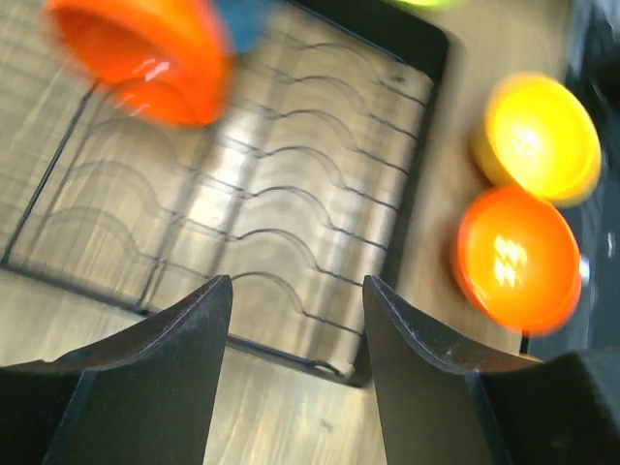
Looking through the camera, pixel x=196, y=246 is about 30.3 cm away.
The range from the camera to pixel x=187, y=114 is 28.2 cm.
The distance from pixel x=155, y=372 to pixel x=437, y=237 is 30.9 cm.
Pixel x=118, y=427 sits 6.4 cm from the camera.
The range from the camera to pixel x=429, y=71 is 35.4 cm.
Between pixel x=155, y=372 and pixel x=174, y=241, the one that comes first in depth is pixel x=155, y=372.
